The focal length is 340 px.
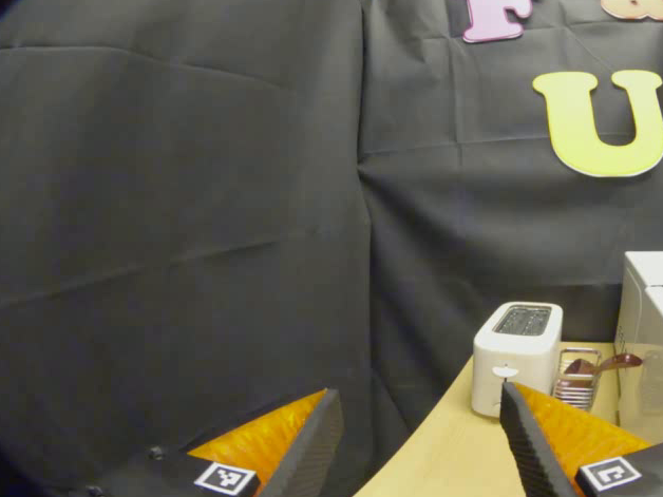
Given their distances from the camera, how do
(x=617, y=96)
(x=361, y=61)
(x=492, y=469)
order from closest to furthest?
(x=492, y=469)
(x=617, y=96)
(x=361, y=61)

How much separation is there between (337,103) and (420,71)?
0.282m

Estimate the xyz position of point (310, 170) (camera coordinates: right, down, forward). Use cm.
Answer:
(-5.5, -21.1, 79.8)

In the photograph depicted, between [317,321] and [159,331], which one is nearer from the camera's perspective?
[159,331]

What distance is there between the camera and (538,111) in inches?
26.20

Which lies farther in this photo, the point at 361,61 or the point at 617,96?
the point at 361,61

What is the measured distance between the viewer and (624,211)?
22.32 inches

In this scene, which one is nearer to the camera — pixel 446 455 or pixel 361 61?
pixel 446 455

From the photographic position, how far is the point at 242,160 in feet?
2.193

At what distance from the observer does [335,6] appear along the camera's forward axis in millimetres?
838

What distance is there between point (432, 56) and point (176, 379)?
1128 mm

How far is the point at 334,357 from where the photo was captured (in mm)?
821

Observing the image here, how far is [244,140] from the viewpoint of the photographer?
0.668 meters

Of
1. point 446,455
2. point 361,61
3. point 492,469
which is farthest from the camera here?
point 361,61

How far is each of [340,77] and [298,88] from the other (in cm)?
18.4

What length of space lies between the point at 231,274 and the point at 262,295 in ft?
0.285

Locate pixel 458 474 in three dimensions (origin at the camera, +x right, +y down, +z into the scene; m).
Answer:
(0.154, 0.375, 0.359)

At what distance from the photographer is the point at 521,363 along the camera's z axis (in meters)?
0.424

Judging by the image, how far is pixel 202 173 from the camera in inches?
23.80

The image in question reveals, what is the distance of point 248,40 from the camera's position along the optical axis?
0.644m

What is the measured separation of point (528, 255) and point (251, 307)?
2.154 ft

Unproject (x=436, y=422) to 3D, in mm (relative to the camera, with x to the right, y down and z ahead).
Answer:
(164, 353, 503)

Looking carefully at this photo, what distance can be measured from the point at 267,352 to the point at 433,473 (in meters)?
0.430
